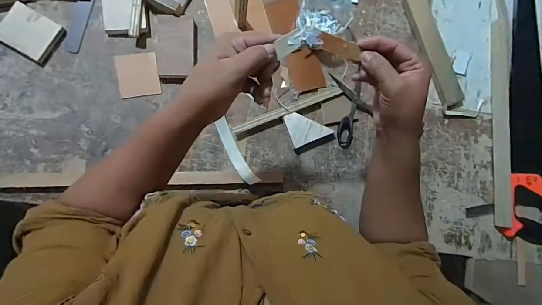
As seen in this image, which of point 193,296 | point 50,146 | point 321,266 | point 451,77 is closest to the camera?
point 193,296

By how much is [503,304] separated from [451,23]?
565 mm

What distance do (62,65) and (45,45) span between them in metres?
0.038

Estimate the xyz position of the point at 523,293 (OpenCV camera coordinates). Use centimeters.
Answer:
(49.5, 27.7, 58.5)

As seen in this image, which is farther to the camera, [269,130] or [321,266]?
[269,130]

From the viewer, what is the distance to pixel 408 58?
0.330 metres

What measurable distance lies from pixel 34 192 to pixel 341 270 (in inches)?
19.52

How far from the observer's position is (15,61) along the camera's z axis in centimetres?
48.4

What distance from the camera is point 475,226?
0.579m

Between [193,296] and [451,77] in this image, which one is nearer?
[193,296]

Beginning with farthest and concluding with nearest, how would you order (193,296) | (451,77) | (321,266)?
(451,77) → (321,266) → (193,296)

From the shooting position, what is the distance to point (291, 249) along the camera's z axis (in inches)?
11.27

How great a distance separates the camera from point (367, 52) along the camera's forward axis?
33.7cm

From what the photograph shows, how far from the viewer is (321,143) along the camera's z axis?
551 mm

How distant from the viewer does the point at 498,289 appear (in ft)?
1.901

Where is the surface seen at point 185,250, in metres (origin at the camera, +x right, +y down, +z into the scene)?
(-0.074, 0.084, 0.257)

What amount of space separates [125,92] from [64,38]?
0.130 m

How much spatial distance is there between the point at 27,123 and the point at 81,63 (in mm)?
128

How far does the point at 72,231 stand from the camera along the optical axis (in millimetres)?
288

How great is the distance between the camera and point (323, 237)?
1.022 ft

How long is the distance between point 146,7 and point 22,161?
323 mm

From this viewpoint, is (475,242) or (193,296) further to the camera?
(475,242)

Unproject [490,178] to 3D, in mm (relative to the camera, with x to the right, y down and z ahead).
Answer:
(433, 52, 589)
